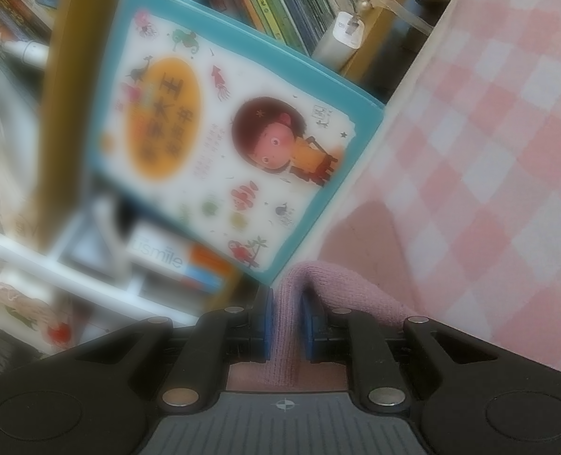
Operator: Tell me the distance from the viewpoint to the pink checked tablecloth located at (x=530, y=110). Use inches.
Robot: approximately 4.7 inches
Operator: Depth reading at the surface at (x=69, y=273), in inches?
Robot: approximately 18.3 inches
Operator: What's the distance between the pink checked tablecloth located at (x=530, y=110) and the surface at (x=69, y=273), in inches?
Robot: approximately 22.3 inches
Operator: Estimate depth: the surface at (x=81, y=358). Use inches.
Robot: approximately 2.6 inches
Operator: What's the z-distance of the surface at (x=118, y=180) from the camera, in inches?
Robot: approximately 16.0 inches
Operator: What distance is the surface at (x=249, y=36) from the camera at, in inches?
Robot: approximately 10.8 inches
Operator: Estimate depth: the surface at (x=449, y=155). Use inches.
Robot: approximately 6.9 inches
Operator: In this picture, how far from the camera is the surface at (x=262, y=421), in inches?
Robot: approximately 2.0 inches
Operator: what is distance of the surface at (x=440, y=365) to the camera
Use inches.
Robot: approximately 2.5 inches
